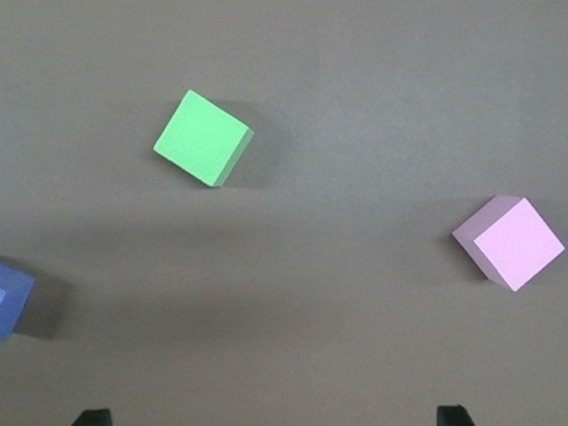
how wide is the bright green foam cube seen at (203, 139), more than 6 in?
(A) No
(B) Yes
(A)
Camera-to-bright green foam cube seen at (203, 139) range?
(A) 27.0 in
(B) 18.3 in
(B)
